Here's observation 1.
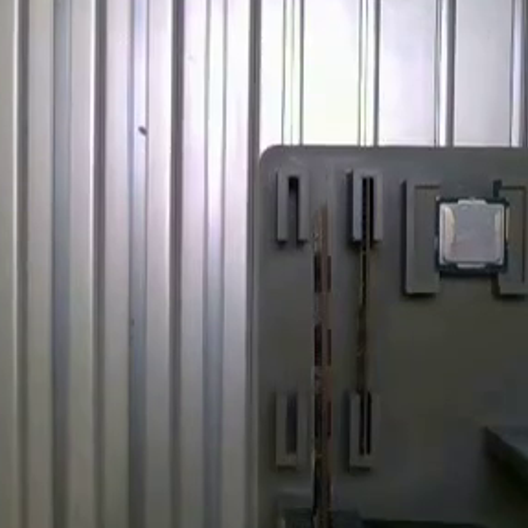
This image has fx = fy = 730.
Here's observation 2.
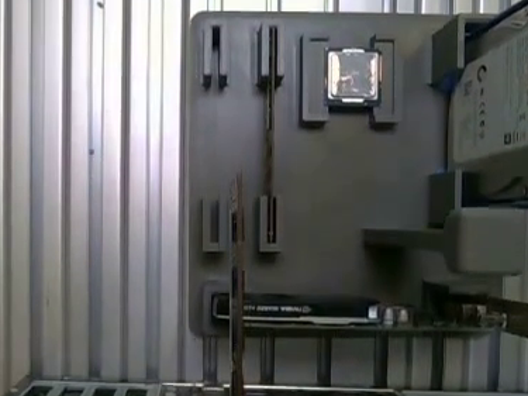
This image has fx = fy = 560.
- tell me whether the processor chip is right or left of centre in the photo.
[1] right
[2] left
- [1]
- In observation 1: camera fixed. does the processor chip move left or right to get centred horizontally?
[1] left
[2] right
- [1]
